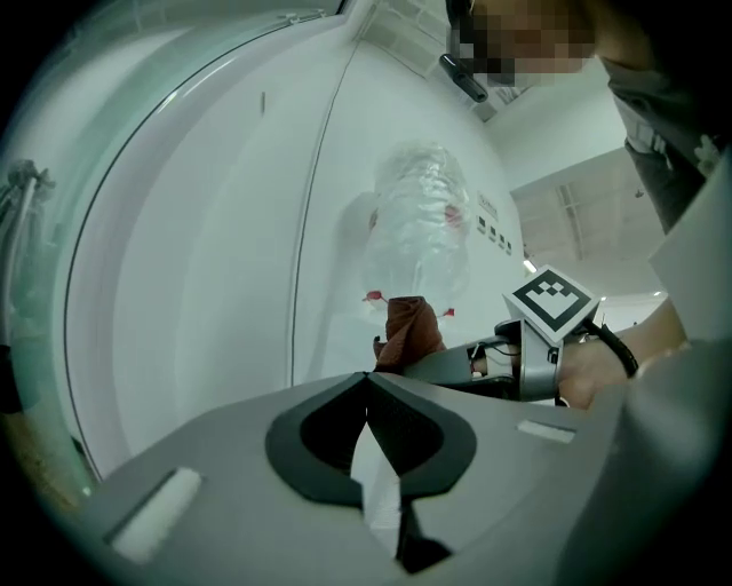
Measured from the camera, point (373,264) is 352 millimeters away.
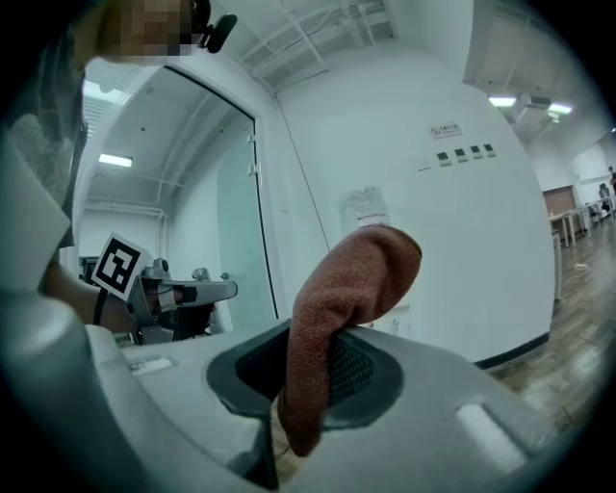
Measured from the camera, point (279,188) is 1048 millimeters away.
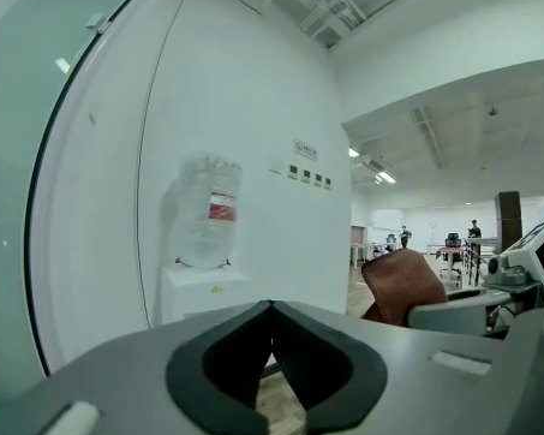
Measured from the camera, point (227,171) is 648 millimeters away.
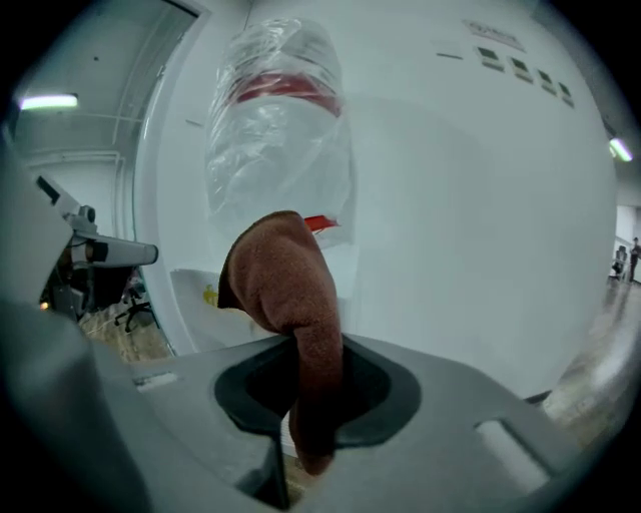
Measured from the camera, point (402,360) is 60 millimeters away.
